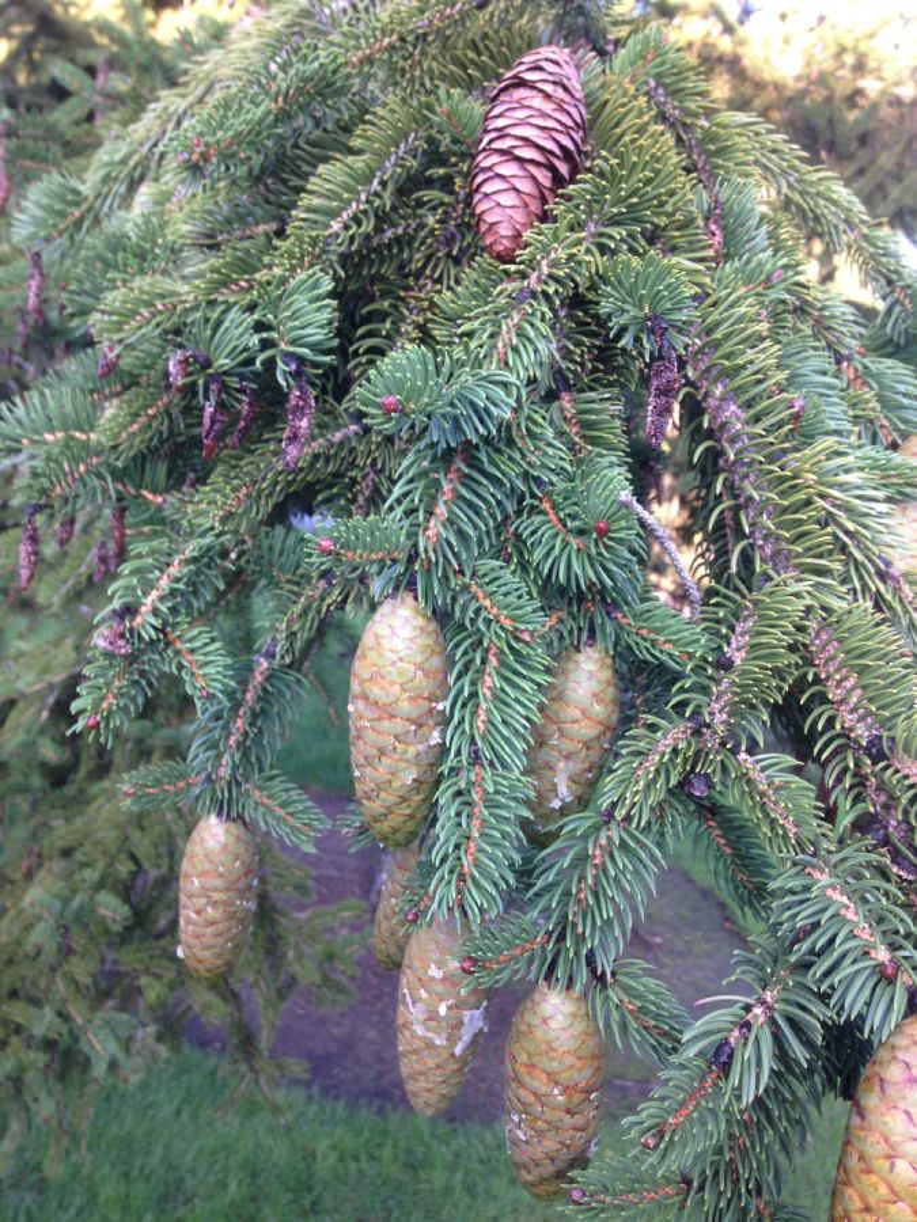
<question>Can you estimate how long the bud seen at (x=212, y=417) is?</question>
<answer>I make the bud seen at (x=212, y=417) about 3 cm.</answer>
<question>How wide must the gripper open to fit around the hanging pine cone seen at (x=397, y=718)?</question>
<answer>Maybe 3 cm.</answer>
<question>In actual size, not how it looks in the picture, is the twig seen at (x=664, y=546) or the hanging pine cone seen at (x=397, y=718) bigger?</question>
<answer>bigger is the hanging pine cone</answer>
<question>What does the bud seen at (x=212, y=417) measure across?</question>
<answer>Approximately 1 cm.</answer>
<question>How far is the hanging pine cone seen at (x=397, y=718) from where the picture was taken?</question>
<answer>Roughly 46 cm.</answer>
